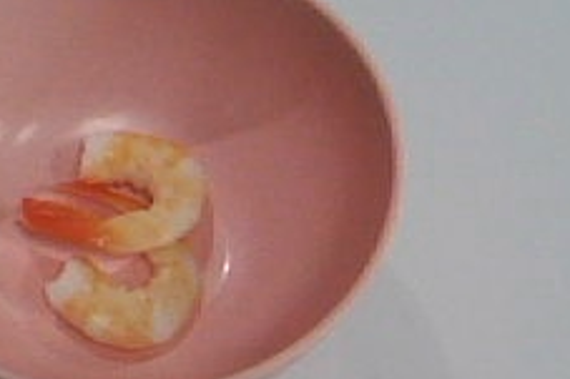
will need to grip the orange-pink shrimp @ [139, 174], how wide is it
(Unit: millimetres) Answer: Something like 42 millimetres.
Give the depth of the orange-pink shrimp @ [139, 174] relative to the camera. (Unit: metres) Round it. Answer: About 0.35 metres.
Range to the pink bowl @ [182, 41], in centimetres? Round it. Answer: About 35 centimetres from the camera.
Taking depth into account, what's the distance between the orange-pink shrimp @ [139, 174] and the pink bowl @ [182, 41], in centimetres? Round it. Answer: 4 centimetres or so.
